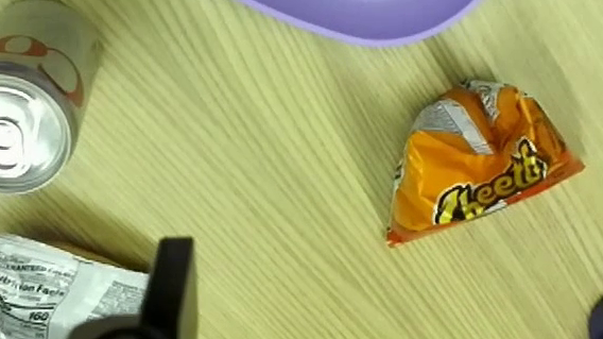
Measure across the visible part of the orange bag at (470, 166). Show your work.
True size ≈ 6.5 cm
Opposite edges: (441, 96), (490, 214)
Size in the image = √((490 - 441)² + (214 - 96)²) = 128 px
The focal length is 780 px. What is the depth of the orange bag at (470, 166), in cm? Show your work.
Distance = focal length × true size / size in the image = 780 × 6.5 / 128 = 39.6 cm
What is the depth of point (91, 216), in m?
0.455
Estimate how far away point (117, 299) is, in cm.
45.8
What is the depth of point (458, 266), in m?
0.486
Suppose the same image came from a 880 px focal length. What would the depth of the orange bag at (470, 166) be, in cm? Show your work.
Distance = focal length × true size / size in the image = 880 × 6.5 / 128 = 44.7 cm
